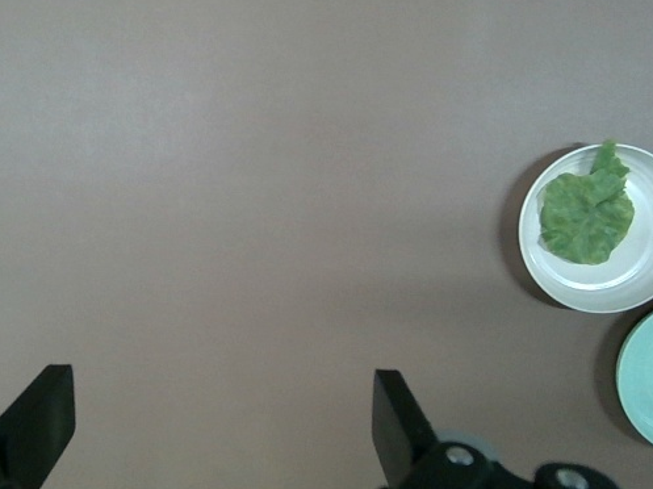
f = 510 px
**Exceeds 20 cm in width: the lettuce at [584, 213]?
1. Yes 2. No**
2.

